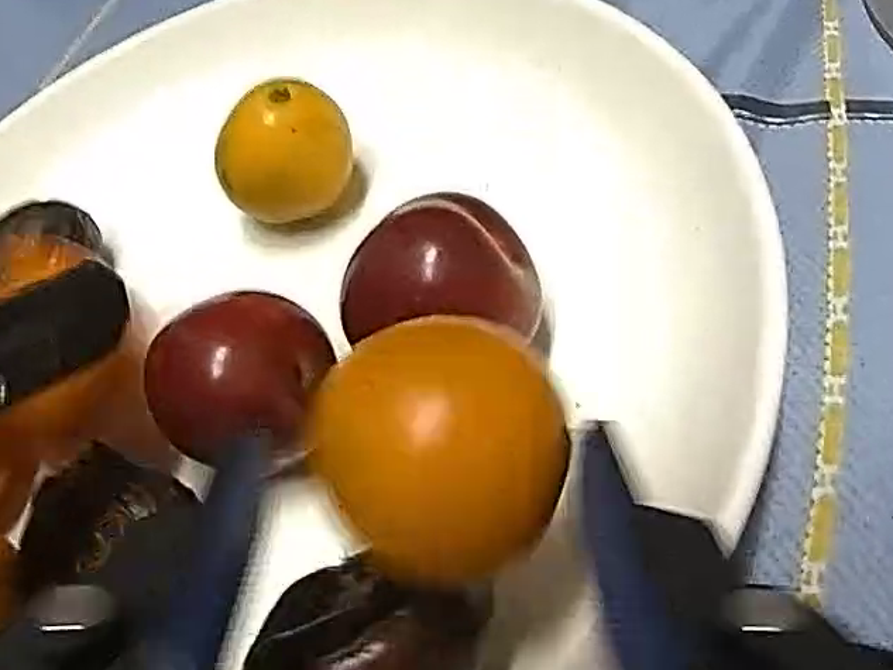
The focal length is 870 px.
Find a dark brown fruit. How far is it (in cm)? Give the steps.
Location: (445, 253)
Endpoints: (345, 269), (533, 266)
Size in the image = √((533 - 345)² + (269 - 266)²) = 188 px
Physical size ≈ 3.6 cm
Distance from the camera = focal length × physical size / size in the image = 870 × 3.6 / 188 = 16.7 cm
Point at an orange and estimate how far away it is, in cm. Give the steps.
Location: (436, 432)
Endpoints: (372, 334), (518, 556)
Size in the image = √((518 - 372)² + (556 - 334)²) = 266 px
Physical size ≈ 3.5 cm
Distance from the camera = focal length × physical size / size in the image = 870 × 3.5 / 266 = 11.4 cm
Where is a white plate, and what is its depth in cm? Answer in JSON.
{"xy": [524, 95], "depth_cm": 22.6}
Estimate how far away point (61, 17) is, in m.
0.40
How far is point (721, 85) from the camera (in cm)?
23.0
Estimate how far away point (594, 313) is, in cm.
18.4
